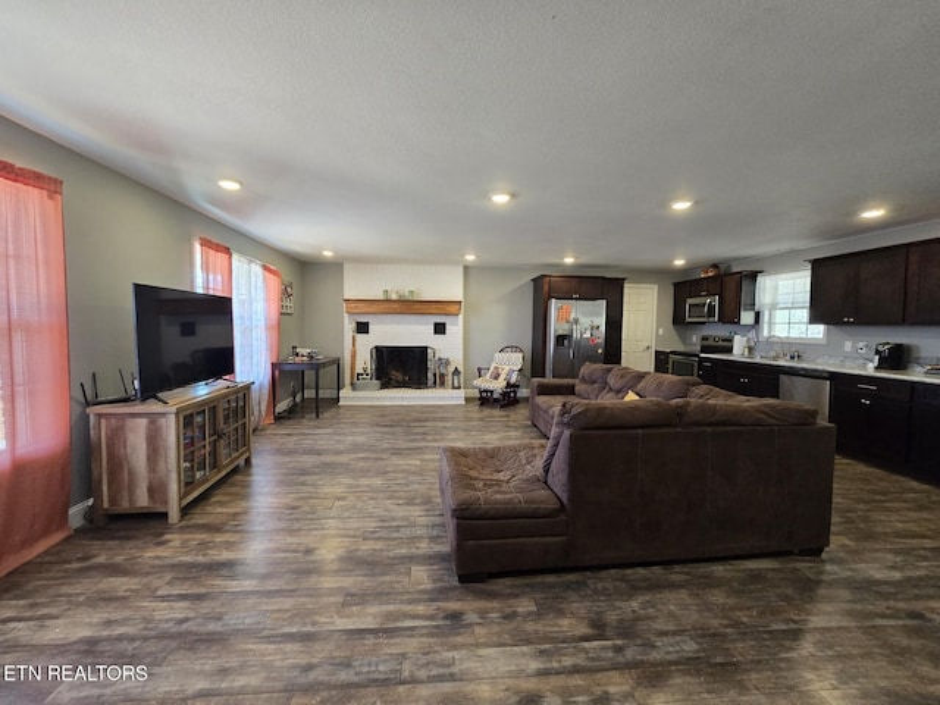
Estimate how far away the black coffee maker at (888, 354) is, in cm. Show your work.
Endpoints: (874, 356), (906, 356)
Actual size ≈ 32.8 cm
Apparent size = 906 - 874 = 32 px
Focal length ≈ 400 px
Depth = focal length * actual size / apparent size = 400 * 32.8 / 32 = 410.0 cm
